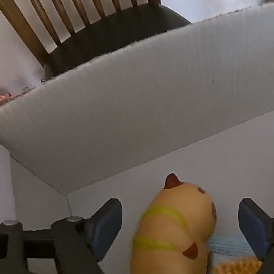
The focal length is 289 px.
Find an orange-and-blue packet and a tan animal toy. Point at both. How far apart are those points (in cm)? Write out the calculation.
Orange-and-blue packet: at (233, 263), depth ≈ 16.2 cm
Tan animal toy: at (171, 225), depth ≈ 15.0 cm
Difference across the image ≈ 4.8 cm
Depth difference = 16.2 - 15.0 = 1.2 cm
Straight-line distance = sqrt(difference across the image^2 + depth difference^2) = sqrt(4.8^2 + 1.2^2) = 4.9 cm
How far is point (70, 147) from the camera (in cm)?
16.3
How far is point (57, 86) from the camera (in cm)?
12.4
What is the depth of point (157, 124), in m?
0.179
